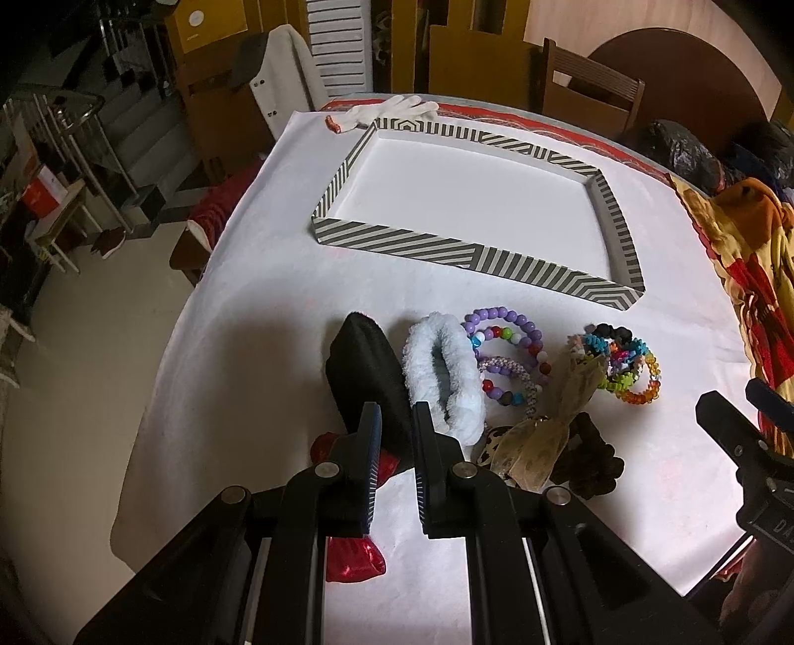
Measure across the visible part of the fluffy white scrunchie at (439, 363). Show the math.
Real size ≈ 4.4 cm
Edges: (408, 389), (479, 372)
Size in the image = √((479 − 408)² + (389 − 372)²) = 73 px
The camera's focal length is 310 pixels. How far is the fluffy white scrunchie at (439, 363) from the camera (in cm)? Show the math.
Distance from the camera = focal length × real size ÷ size in the image = 310 × 4.4 ÷ 73 = 18.7 cm
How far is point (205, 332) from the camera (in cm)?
24.1
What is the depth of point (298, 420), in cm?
21.1
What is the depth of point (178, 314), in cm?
110.6
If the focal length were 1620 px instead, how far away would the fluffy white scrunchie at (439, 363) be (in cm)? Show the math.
Distance from the camera = focal length × real size ÷ size in the image = 1620 × 4.4 ÷ 73 = 97.6 cm
